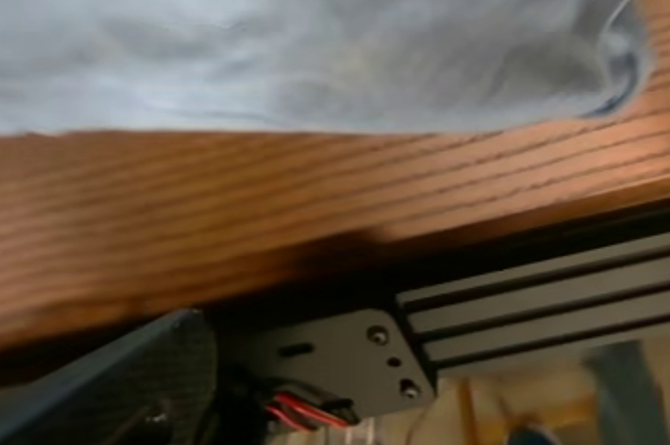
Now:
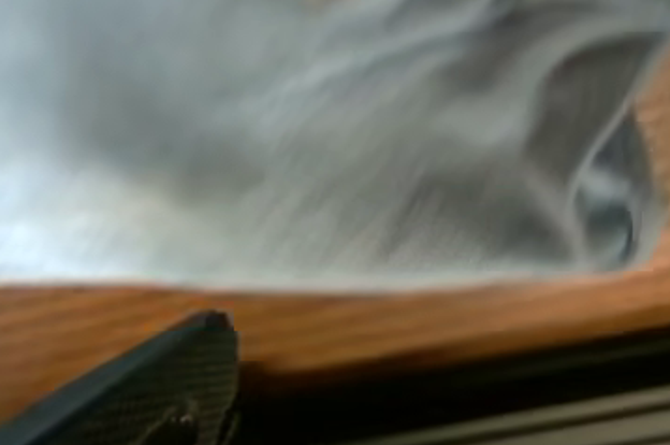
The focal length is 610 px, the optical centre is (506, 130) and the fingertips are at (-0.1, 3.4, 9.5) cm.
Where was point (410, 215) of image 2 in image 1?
[505, 70]
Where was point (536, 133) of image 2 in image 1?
[579, 17]
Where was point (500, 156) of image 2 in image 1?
[558, 31]
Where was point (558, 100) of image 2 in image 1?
out of view
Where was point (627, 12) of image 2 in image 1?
out of view
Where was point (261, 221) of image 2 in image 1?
[417, 75]
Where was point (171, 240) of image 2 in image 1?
[360, 90]
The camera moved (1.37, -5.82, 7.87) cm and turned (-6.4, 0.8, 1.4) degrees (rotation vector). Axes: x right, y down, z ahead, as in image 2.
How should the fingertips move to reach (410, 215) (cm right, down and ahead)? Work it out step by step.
In image 1: (505, 70)
Lens distortion: small
With the camera's turn undone = (505, 70) rotated by (6.4, -0.8, -1.4) degrees = (494, 0)
Shift in y = 0 − 215 = -215 px
Pixels from centre = 0 − 130 = -130 px
Depth = (focal length × move down − pixels from centre × move ahead) / shift = (610 × (-5.82) − (-130) × 7.87) / (-215) = (-3550.2 − (-1023.1)) / (-215) = -2527.1 / (-215) = 11.8 cm
Right of the camera = (x − centre x) × depth / focal length = (410 − 506) × 11.8 / 610 = -1.9 cm
Down from the camera = (y − centre y) × depth / focal length = (215 − 130) × 11.8 / 610 = 1.6 cm
Offset = (right, down, depth) − fingertips = (-1.9, 1.6, 11.8) − (-0.1, 3.4, 9.5) = (-1.8, -1.8, 2.3) cm
Between the fingers? no
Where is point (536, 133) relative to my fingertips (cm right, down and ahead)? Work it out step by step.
In image 1: (579, 17)
Lens distortion: small
With the camera's turn undone = (579, 17) rotated by (6.4, -0.8, -1.4) degrees = (569, -57)
Shift in y = -57 − 133 = -190 px
Pixels from centre = -57 − 130 = -187 px
Depth = (focal length × move down − pixels from centre × move ahead) / shift = (610 × (-5.82) − (-187) × 7.87) / (-190) = (-3550.2 − (-1471.69)) / (-190) = -2078.51 / (-190) = 10.9 cm
Right of the camera = (x − centre x) × depth / focal length = (536 − 506) × 10.9 / 610 = 0.5 cm
Down from the camera = (y − centre y) × depth / focal length = (133 − 130) × 10.9 / 610 = 0.1 cm
Offset = (right, down, depth) − fingertips = (0.5, 0.1, 10.9) − (-0.1, 3.4, 9.5) = (0.6, -3.3, 1.4) cm
Between the fingers? no
